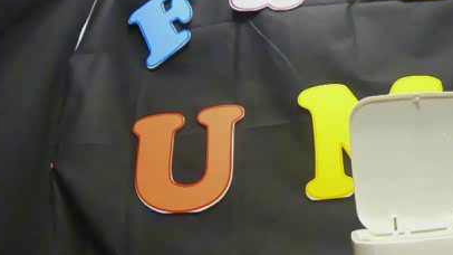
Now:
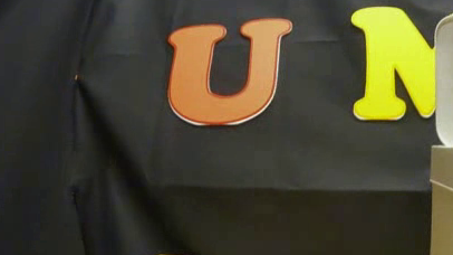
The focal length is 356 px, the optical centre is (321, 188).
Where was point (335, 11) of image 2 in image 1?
[283, 92]
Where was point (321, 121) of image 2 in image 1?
[276, 204]
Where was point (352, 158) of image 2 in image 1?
[306, 237]
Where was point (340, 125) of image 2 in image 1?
[294, 207]
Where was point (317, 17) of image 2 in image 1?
[267, 99]
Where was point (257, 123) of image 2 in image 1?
[217, 210]
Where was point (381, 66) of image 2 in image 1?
[328, 146]
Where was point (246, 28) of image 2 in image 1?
[202, 116]
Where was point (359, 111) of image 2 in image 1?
[311, 191]
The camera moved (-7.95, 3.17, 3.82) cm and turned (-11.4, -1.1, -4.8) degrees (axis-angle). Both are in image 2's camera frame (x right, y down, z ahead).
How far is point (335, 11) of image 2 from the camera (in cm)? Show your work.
In image 1: (283, 92)
Lens distortion: too large to triangulate
Depth ≈ 71.6 cm
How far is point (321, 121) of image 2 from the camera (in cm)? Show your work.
In image 1: (276, 204)
Lens distortion: too large to triangulate
Depth ≈ 72.1 cm
